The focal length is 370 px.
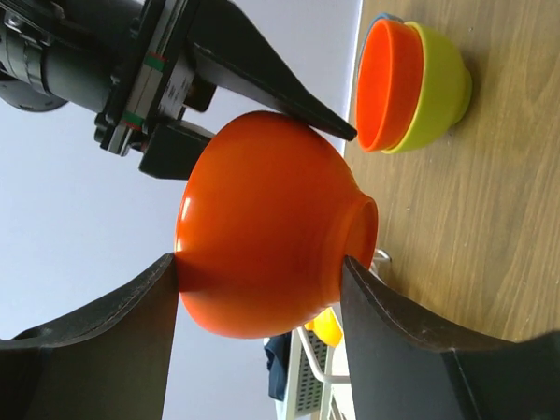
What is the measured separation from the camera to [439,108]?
0.289 metres

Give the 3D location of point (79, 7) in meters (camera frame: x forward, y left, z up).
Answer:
(0.151, 0.083, 0.083)

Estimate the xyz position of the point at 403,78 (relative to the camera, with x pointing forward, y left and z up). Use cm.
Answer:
(27.4, -9.2, 9.8)

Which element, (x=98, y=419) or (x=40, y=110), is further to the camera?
(x=40, y=110)

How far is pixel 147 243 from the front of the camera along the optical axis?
2.327 feet

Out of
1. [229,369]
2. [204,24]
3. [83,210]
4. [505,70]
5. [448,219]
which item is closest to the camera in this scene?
[204,24]

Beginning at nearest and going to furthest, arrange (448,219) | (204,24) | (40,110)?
(204,24) → (40,110) → (448,219)

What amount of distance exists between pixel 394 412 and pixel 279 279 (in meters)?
0.070

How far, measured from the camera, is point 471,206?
303 millimetres

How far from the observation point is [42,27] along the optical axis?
14.6cm

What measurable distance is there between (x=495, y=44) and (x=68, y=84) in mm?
298

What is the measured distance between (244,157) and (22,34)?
0.343 ft

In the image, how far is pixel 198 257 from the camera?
0.442 ft

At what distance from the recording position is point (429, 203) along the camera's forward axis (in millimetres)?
371

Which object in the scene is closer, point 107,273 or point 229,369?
point 107,273

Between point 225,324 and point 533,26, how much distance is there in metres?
0.277

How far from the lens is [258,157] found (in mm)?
142

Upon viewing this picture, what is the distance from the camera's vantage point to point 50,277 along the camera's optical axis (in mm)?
703

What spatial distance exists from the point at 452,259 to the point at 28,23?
33.4 cm

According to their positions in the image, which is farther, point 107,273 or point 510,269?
point 107,273

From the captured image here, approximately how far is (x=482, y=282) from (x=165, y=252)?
58.0 cm

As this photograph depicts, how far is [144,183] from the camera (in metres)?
0.673

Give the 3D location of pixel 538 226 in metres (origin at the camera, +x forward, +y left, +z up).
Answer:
(0.233, -0.166, -0.011)
